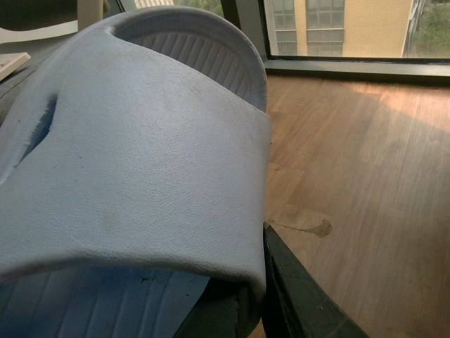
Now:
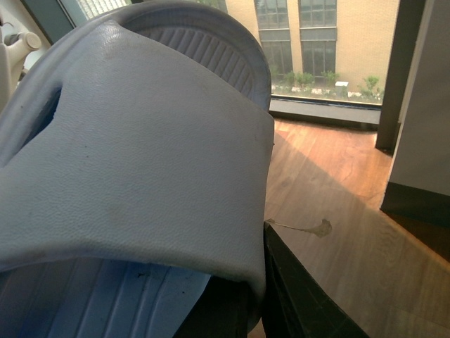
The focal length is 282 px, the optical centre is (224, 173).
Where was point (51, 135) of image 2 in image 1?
moved
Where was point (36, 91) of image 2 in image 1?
moved
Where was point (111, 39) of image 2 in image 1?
moved
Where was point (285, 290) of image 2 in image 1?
on the gripper
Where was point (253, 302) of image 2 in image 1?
on the gripper
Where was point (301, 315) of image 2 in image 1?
on the gripper
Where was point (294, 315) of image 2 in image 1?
on the gripper
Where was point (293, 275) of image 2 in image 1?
on the gripper
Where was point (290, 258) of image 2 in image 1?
on the gripper
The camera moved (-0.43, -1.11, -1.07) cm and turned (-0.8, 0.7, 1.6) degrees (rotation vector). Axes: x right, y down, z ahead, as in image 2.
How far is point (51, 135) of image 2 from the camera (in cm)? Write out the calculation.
Match in image 1: it moved, so can't triangulate
Depth by eye ≈ 6.8 cm
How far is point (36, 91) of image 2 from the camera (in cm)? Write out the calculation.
Match in image 1: it moved, so can't triangulate
Depth by eye ≈ 8.1 cm
